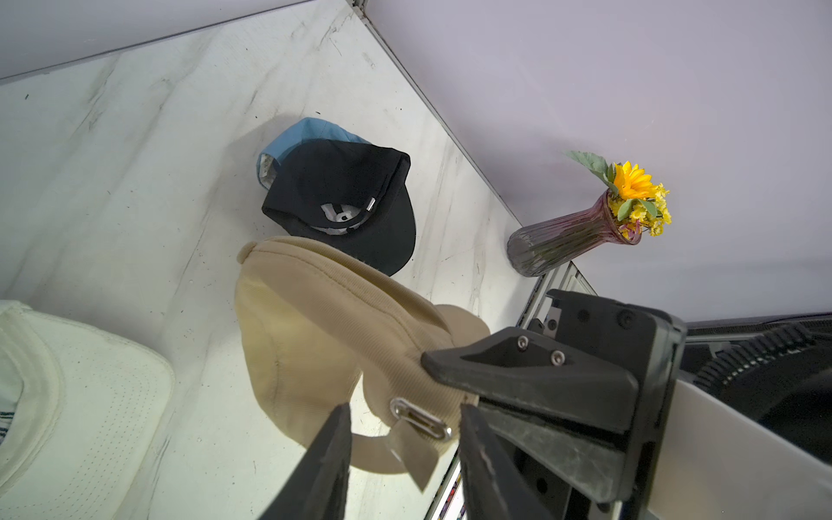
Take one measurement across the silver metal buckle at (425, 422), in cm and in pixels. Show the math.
Physical span ≈ 2.5 cm
Opposite edges: (390, 402), (451, 437)
Span in pixels = √((451 - 390)² + (437 - 402)²) = 70 px
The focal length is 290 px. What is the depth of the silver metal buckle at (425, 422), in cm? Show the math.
Depth = focal length × physical span / span in pixels = 290 × 2.5 / 70 = 10.4 cm
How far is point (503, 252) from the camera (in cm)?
63.6
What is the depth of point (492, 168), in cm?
71.8
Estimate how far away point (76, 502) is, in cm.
24.7
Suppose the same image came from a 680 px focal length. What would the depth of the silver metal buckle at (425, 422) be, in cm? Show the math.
Depth = focal length × physical span / span in pixels = 680 × 2.5 / 70 = 24.3 cm
